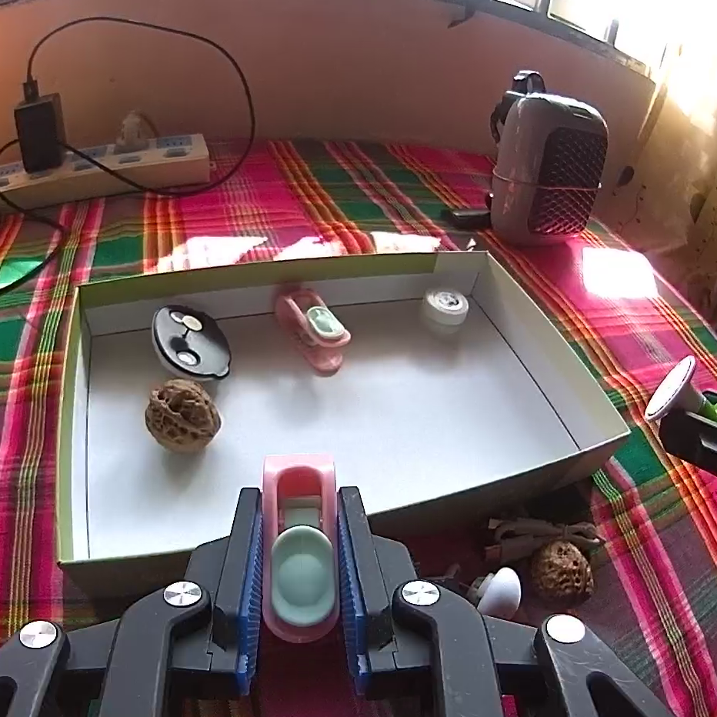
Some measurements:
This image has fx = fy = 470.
1. To turn away from the walnut at (183,418), should the wrist camera pan left or right?
right
2. Suppose the white power strip at (171,161) moved straight down the image without any sideways drift. Would it end up in the right half of the frame?
no
3. Were the two exactly the same model, which would appear bigger in this gripper's view, the walnut at (183,418) or the white power strip at (171,161)?
the walnut
4. In 'the walnut at (183,418) is ___ the camera than the white power strip at (171,161)', which phrase, farther from or closer to, would make the sentence right?
closer to
